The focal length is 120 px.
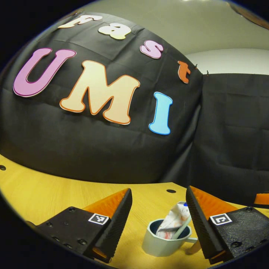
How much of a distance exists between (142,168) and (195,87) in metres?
0.892

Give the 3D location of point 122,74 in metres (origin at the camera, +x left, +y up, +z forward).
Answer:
(0.080, 0.361, 0.565)

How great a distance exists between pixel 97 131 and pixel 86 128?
2.01 inches

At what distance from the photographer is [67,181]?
1.451 feet

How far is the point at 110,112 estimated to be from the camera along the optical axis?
1.807 ft

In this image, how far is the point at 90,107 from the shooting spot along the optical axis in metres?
0.503

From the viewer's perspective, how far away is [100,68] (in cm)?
50.5

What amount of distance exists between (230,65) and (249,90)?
0.640 metres

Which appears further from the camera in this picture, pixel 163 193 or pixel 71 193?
pixel 163 193

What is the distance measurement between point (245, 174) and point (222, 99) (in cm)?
72.9

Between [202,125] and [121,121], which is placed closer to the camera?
[121,121]

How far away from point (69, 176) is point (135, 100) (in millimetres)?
538

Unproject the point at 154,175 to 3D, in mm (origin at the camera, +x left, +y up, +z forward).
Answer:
(-114, -290, 700)

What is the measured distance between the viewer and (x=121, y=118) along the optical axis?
579 millimetres

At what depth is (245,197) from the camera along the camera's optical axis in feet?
1.506

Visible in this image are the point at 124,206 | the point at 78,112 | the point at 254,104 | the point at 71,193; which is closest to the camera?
the point at 124,206

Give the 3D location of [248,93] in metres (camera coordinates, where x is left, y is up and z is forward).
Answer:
(-0.894, 0.411, 0.591)

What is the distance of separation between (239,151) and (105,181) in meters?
0.906

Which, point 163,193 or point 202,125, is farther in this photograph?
point 202,125

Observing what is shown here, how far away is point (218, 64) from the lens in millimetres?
980

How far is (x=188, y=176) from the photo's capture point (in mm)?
836

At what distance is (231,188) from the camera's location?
57.3cm

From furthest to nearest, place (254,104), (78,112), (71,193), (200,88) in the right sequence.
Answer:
(200,88) → (254,104) → (78,112) → (71,193)
